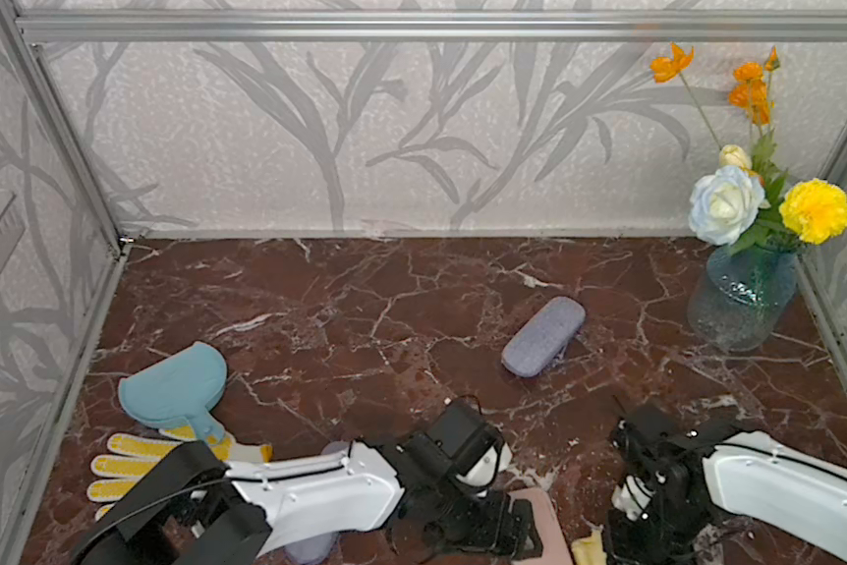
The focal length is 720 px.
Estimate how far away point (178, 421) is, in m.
0.958
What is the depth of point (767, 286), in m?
0.999
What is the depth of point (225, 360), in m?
1.053
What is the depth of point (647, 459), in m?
0.703
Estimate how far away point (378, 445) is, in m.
0.665
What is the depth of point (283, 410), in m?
1.021
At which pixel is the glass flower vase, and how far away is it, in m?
(740, 294), 1.009 m
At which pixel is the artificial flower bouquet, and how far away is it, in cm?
(775, 220), 86.2 cm
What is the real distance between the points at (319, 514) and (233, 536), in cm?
11.3
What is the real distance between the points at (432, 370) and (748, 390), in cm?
45.6
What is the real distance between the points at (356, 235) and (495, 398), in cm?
39.5
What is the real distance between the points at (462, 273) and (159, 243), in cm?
52.0
